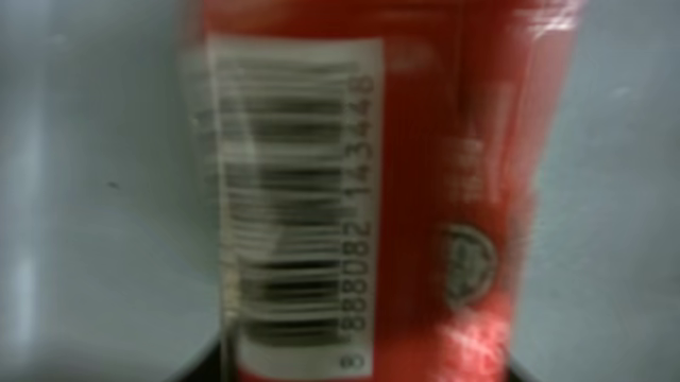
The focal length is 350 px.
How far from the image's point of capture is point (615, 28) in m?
0.108

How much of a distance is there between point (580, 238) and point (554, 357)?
4.8 cm

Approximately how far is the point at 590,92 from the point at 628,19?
0.078 ft

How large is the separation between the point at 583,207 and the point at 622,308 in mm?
42

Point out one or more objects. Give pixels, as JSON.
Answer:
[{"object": "red wrapped package", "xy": [466, 159]}]

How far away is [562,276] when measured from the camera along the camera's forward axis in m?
0.124

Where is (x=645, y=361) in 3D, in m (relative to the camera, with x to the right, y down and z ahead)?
(0.115, 0.064, 0.130)

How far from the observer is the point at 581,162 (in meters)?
0.116

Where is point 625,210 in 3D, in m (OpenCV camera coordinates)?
(0.098, 0.006, 0.118)

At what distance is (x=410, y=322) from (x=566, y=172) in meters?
0.091

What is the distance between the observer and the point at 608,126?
113 mm

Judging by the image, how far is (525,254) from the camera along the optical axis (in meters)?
0.124

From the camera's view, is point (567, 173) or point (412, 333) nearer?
point (412, 333)

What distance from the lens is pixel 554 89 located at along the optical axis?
11.2cm

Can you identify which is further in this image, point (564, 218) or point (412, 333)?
point (564, 218)

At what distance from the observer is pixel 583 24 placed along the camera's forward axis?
0.108 metres

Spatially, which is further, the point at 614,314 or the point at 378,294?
the point at 614,314

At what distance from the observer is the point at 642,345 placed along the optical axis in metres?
0.128
